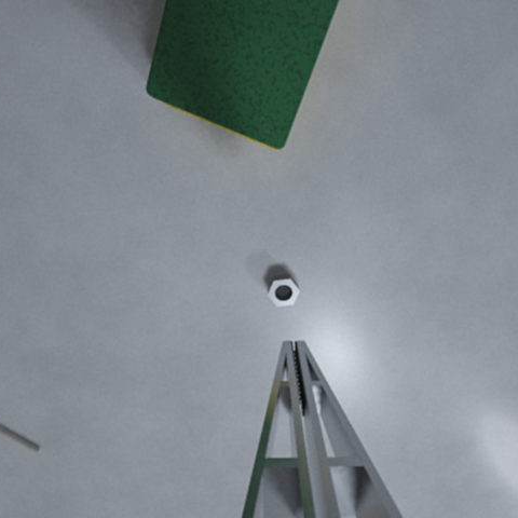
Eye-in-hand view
<question>Please report the left/right offset of the sponge from the gripper. Report lengths in metres.</question>
<answer>Left: 0.022 meters</answer>
<question>Please report the left/right offset of pixel [203, 169] from the gripper. Report lengths in metres.</question>
<answer>Left: 0.050 meters</answer>
<question>Please report the left/right offset of pixel [76, 27] from the gripper. Report lengths in metres.</question>
<answer>Left: 0.112 meters</answer>
<question>Please report the left/right offset of pixel [501, 98] from the gripper. Report lengths in metres.</question>
<answer>Right: 0.132 meters</answer>
<question>Pixel [203, 169]: still ahead of the fingertips after they advance 0.2 meters in the direction they face? Yes or no?</question>
<answer>No</answer>
